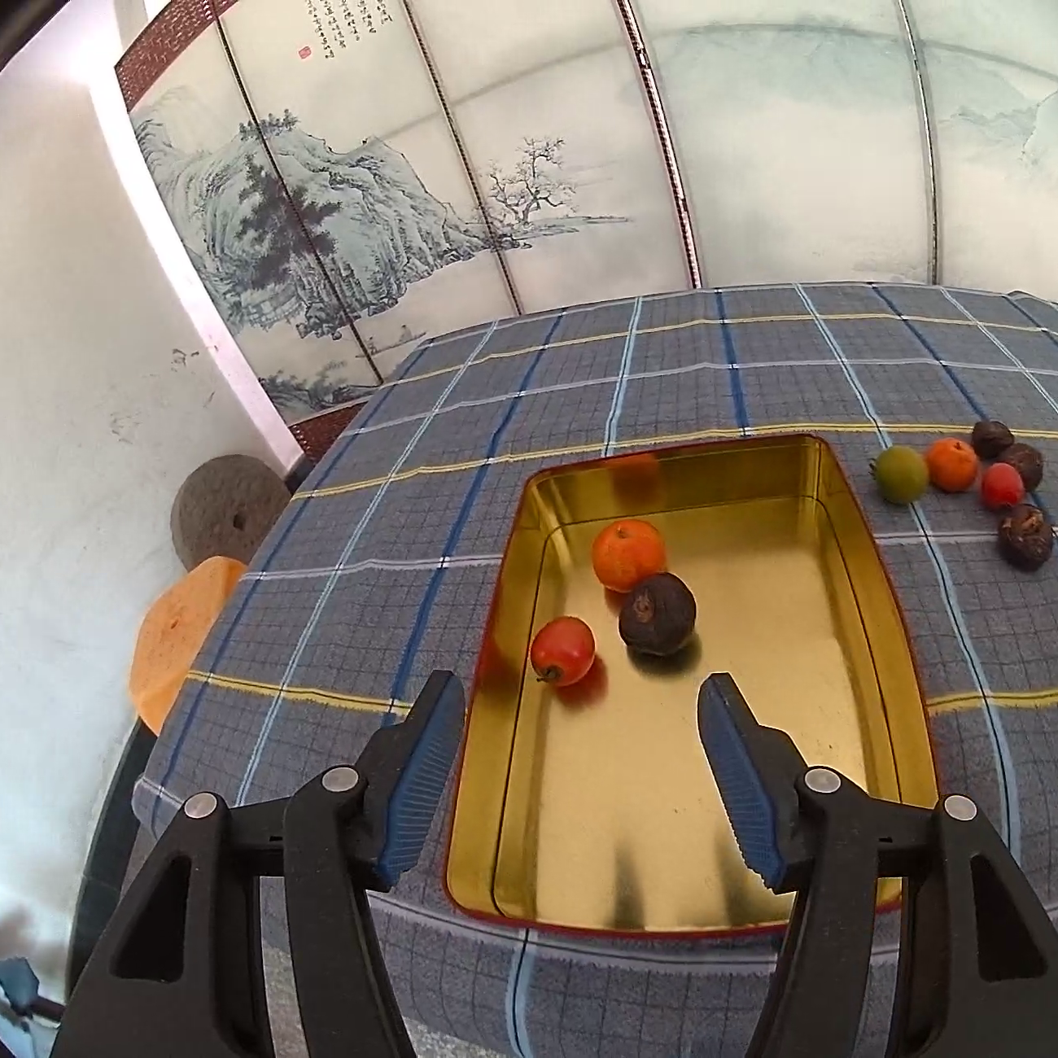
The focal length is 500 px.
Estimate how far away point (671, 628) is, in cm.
22.7
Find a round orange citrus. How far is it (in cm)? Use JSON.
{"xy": [628, 556], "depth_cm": 25.5}
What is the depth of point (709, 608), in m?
0.254
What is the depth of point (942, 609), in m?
0.210
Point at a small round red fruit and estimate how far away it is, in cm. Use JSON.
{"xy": [565, 649], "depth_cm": 23.1}
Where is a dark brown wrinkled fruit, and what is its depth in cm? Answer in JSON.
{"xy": [657, 614], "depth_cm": 22.9}
